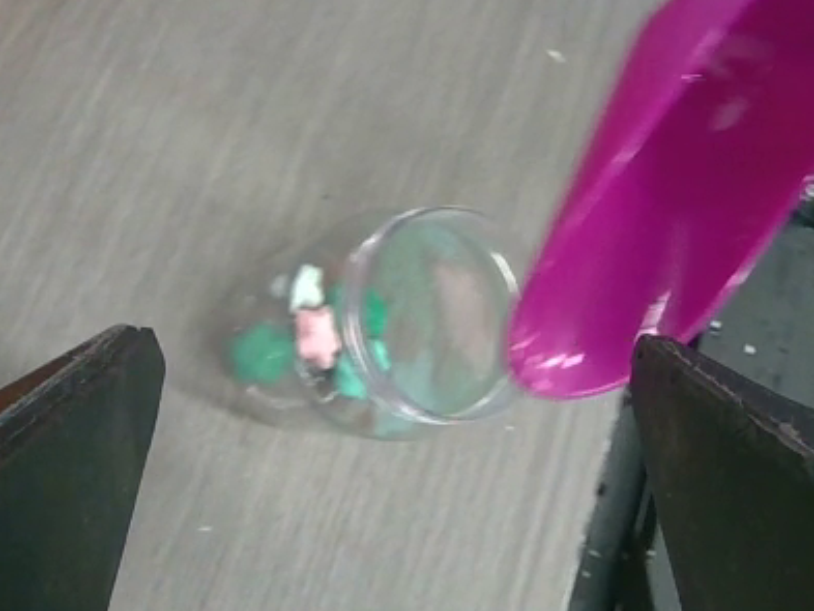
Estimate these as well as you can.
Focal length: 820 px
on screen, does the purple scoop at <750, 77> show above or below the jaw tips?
Above
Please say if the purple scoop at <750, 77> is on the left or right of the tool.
Right
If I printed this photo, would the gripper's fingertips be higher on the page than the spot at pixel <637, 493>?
Yes
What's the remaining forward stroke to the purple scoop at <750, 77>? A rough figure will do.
About 8 centimetres
